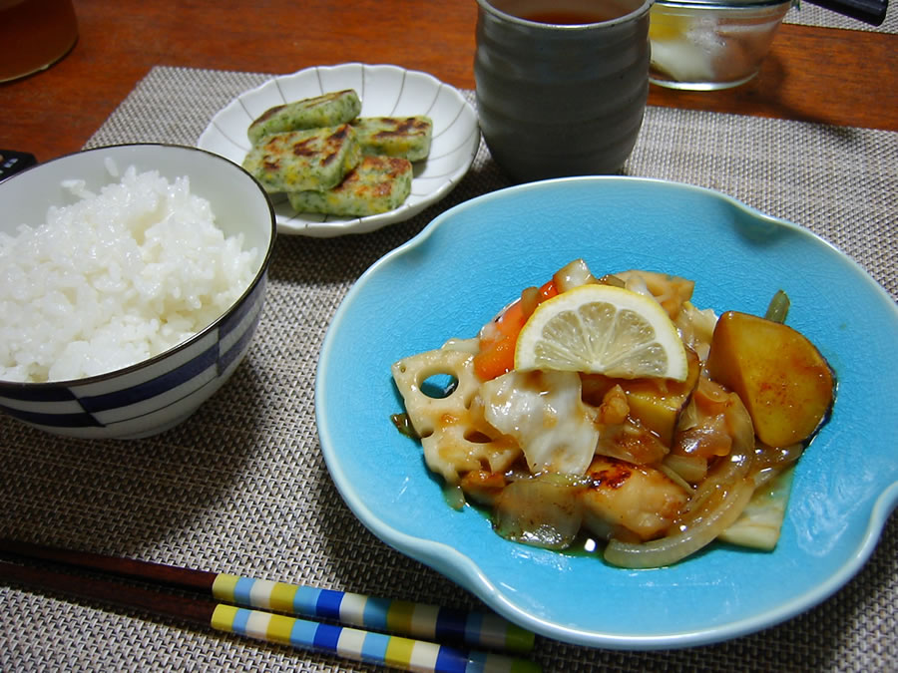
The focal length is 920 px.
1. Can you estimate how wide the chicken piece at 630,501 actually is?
~30 mm
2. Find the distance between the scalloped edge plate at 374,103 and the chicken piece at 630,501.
~286 mm
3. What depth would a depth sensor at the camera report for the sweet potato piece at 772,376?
~302 mm
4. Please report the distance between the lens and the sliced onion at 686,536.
~277 mm
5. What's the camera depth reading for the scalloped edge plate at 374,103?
~486 mm
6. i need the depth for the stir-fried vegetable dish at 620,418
~288 mm
